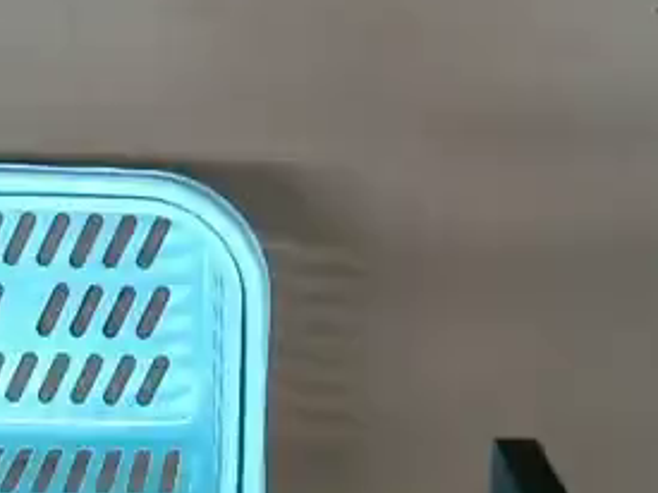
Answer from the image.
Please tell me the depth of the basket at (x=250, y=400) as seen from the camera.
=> 44.2 cm
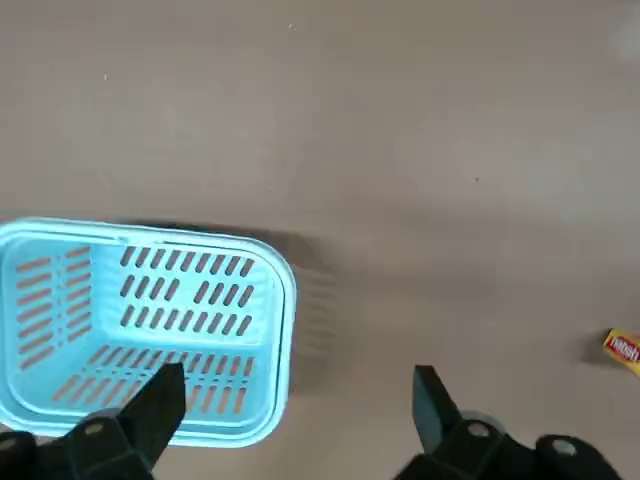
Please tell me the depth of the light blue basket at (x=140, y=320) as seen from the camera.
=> 58.3 cm
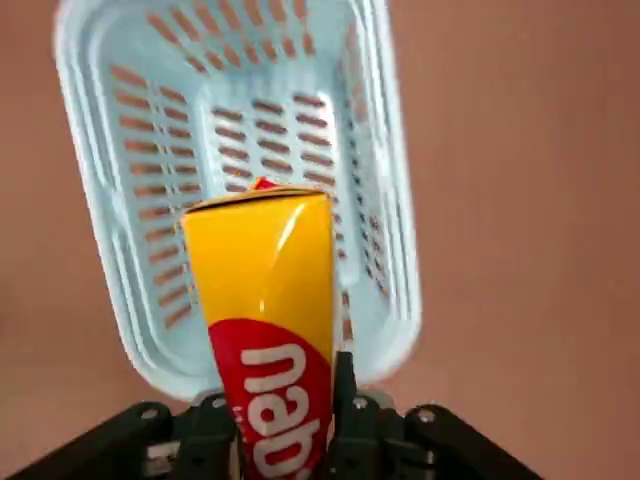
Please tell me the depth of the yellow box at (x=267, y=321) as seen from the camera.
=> 8.9 cm
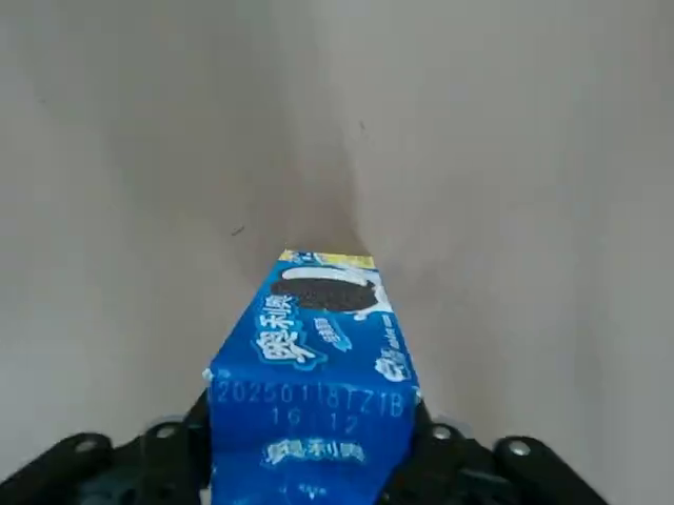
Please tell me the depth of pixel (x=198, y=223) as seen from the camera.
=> 27.1 cm
